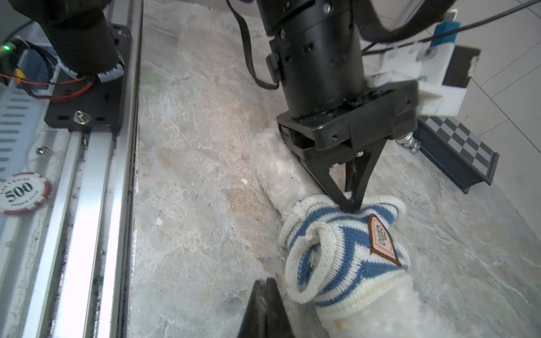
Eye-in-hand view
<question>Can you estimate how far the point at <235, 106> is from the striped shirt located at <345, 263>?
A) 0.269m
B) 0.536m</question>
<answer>A</answer>
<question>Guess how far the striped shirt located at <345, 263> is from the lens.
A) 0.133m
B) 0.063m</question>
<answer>A</answer>
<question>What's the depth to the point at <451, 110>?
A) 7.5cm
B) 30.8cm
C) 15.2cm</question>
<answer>C</answer>
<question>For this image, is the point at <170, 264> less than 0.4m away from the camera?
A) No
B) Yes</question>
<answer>B</answer>
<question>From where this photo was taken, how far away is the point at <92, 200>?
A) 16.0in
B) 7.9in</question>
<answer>B</answer>
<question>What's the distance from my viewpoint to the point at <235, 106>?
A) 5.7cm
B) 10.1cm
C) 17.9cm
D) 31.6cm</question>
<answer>D</answer>
